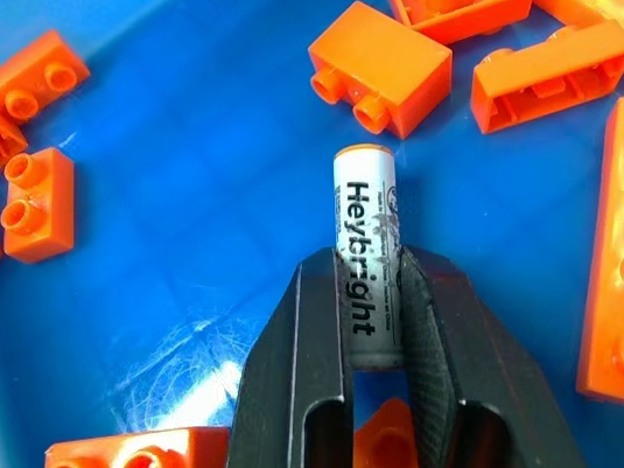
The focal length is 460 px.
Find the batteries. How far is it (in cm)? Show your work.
Pixel: (367, 255)
Opposite edges: (364, 145), (372, 368)
Size in pixels = √((372 - 364)² + (368 - 145)²) = 223 px
Physical size ≈ 4.8 cm
Distance = focal length × physical size / size in pixels = 460 × 4.8 / 223 = 9.9 cm
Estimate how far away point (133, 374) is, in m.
0.116
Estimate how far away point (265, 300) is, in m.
0.115
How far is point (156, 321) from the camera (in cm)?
12.0
